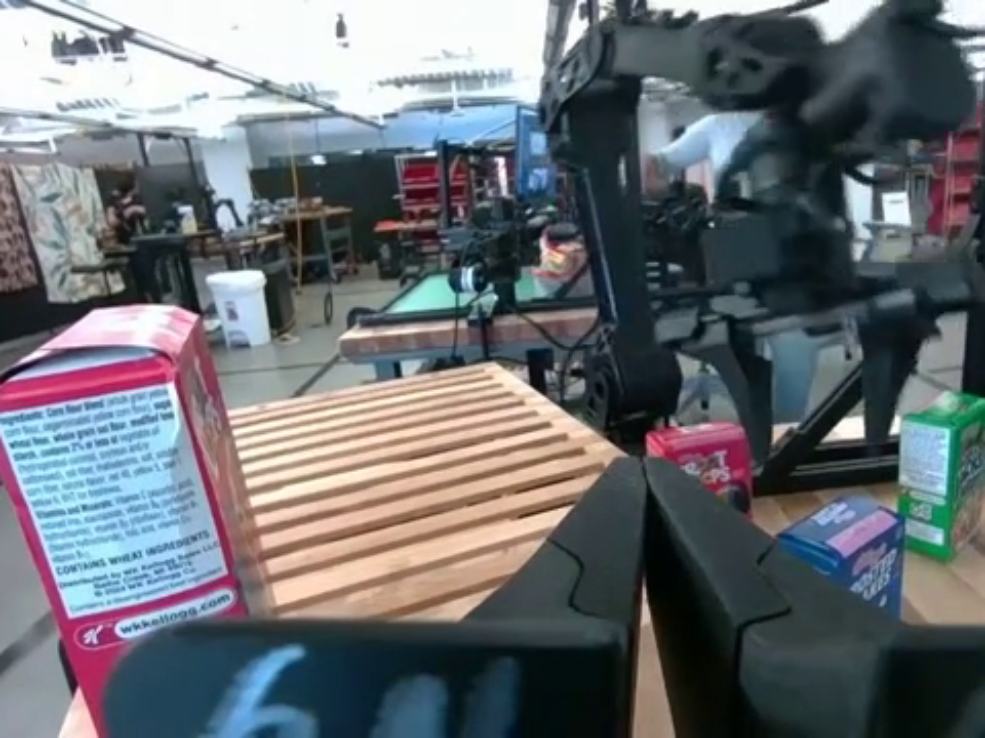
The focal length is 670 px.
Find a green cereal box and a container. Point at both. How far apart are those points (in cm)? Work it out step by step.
Green cereal box: pixel (944, 431), depth ≈ 50.6 cm
Container: pixel (234, 285), depth ≈ 455.8 cm
Offset across the image ≈ 278.3 cm
Depth offset = 455.8 - 50.6 = 405.2 cm
Straight-line distance = √(offset across the image² + depth offset²) = √(278.3² + 405.2²) = 491.6 cm
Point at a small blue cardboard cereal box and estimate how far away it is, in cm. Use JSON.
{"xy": [844, 540], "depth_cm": 35.5}
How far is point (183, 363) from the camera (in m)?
0.172
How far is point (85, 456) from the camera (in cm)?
15.6
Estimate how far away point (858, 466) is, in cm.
66.9
